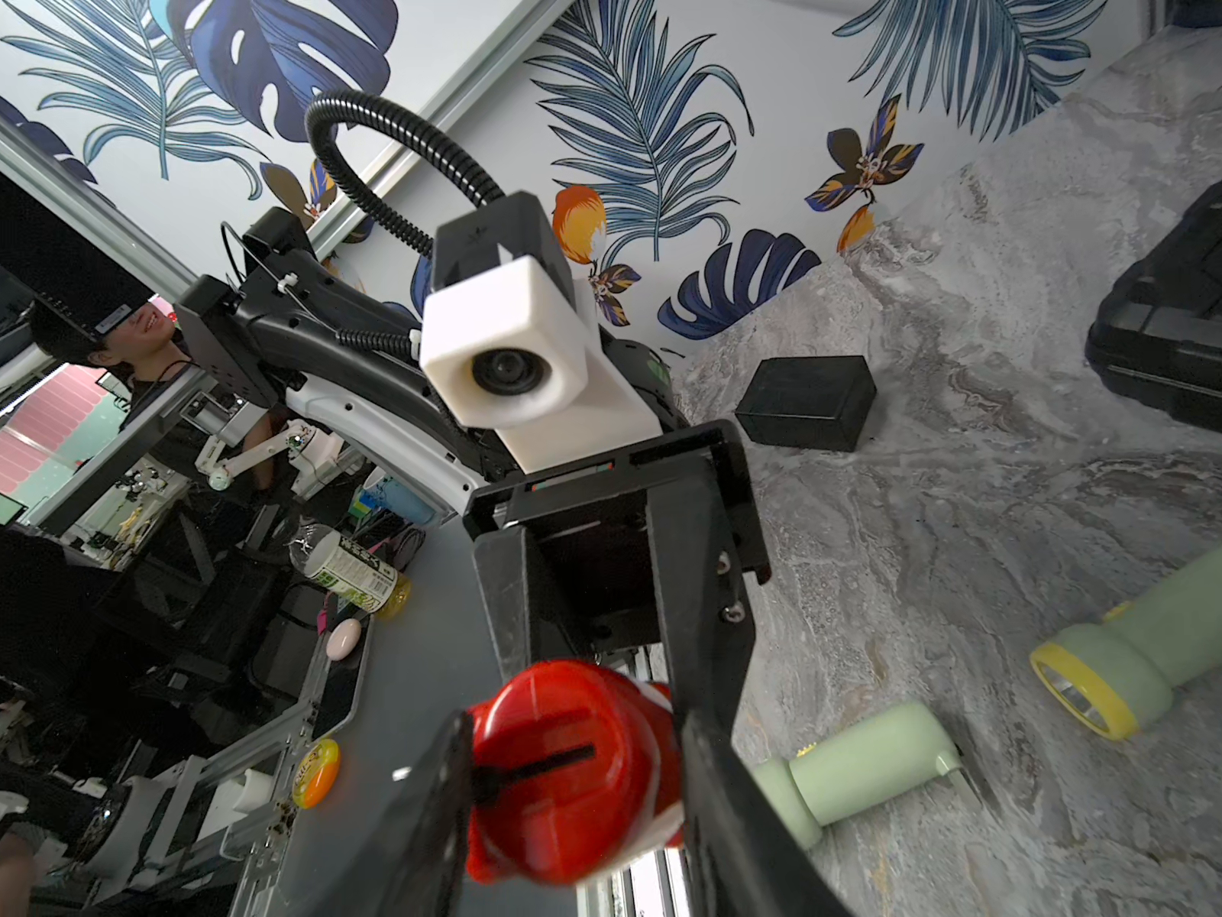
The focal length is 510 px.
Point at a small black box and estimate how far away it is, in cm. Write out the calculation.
Pixel: (810, 396)
Opposite edges: (802, 447), (809, 357)
Size in the image = √((809 - 802)² + (447 - 357)²) = 90 px
Actual size ≈ 8.0 cm
Distance = focal length · actual size / size in the image = 510 · 8.0 / 90 = 45.3 cm
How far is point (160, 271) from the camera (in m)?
0.61
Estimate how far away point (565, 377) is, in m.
0.13
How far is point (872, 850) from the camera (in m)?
0.30
